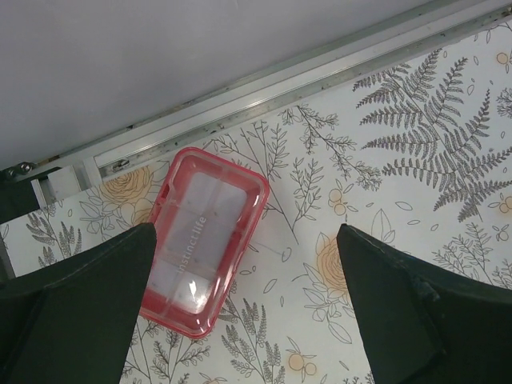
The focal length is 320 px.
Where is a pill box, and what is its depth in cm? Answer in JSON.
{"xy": [210, 202], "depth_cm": 22.4}
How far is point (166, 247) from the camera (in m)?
0.223
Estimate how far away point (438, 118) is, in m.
0.226
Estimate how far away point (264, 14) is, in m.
0.190
